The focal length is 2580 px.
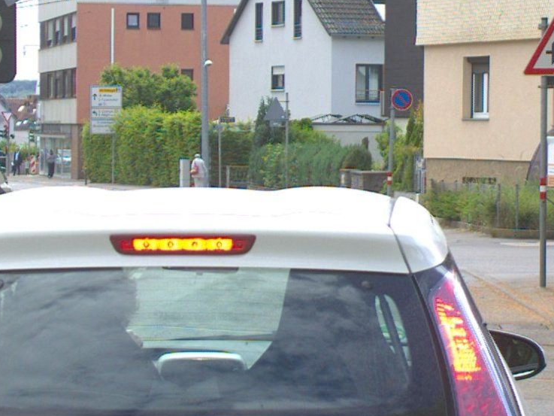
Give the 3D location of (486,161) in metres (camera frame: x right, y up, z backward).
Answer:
(4.64, 1.03, -56.96)

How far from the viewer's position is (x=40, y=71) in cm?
3009

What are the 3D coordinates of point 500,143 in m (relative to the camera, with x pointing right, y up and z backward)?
(4.87, 1.40, -56.18)

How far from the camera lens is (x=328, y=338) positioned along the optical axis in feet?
16.9

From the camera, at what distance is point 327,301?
17.1 feet

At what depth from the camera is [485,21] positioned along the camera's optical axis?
56472 mm

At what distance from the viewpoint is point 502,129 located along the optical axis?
5613 cm

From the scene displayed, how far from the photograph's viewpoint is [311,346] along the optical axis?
16.9ft

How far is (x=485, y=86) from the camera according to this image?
186 feet

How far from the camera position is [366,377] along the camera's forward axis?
5.14 m

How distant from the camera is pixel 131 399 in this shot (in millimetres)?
5043
